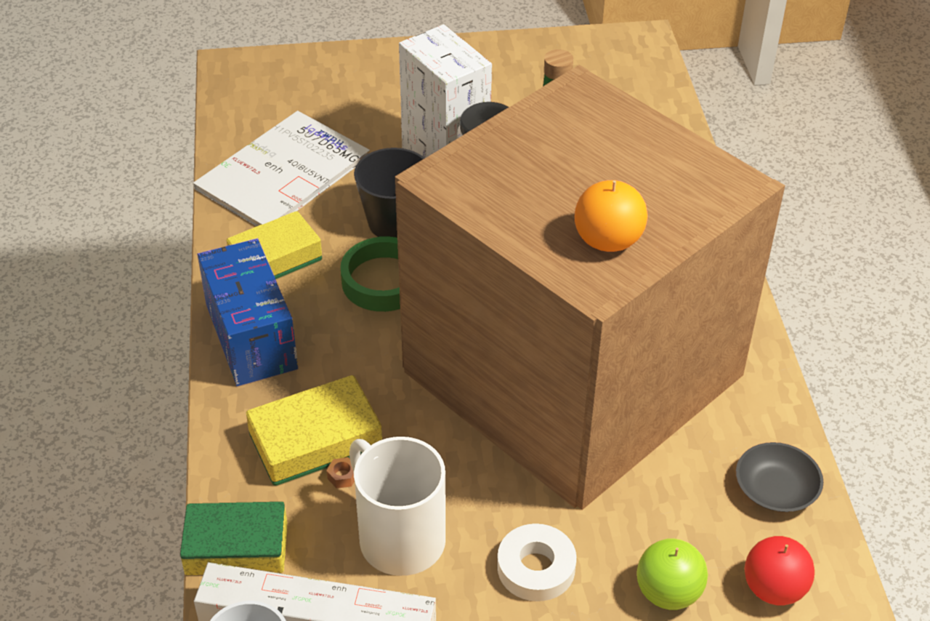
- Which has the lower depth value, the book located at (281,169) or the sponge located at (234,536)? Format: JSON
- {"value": "sponge"}
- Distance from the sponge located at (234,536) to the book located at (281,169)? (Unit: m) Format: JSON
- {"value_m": 0.54}
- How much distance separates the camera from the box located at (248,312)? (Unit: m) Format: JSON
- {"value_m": 1.42}
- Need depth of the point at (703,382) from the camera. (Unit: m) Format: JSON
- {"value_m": 1.40}
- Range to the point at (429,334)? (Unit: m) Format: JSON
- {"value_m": 1.38}
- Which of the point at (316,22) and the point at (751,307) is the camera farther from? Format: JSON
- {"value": "point at (316,22)"}
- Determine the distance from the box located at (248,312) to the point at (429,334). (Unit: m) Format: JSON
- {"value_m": 0.19}
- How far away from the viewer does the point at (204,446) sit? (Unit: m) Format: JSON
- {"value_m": 1.40}
